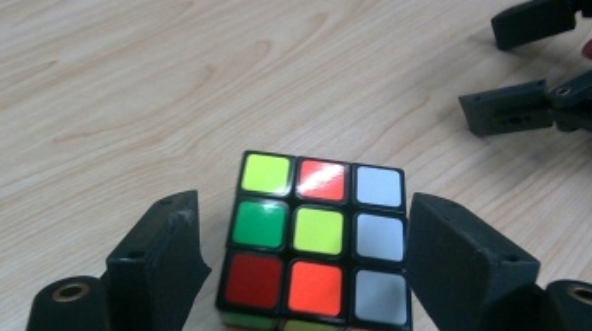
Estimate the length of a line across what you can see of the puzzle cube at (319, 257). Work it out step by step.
Physical span ≈ 5.2 cm
Endpoints: (226, 246), (401, 268)
Span in the image = sqrt((401 - 226)^2 + (268 - 246)^2) = 176 px
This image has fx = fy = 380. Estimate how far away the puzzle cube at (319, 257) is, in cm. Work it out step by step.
Distance = focal length * physical span / span in the image = 380 * 5.2 / 176 = 11.2 cm
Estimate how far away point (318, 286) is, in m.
0.108
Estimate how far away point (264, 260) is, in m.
0.111
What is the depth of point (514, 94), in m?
0.182
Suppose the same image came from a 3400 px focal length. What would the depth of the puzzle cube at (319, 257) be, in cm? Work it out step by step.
Distance = focal length * physical span / span in the image = 3400 * 5.2 / 176 = 100.5 cm
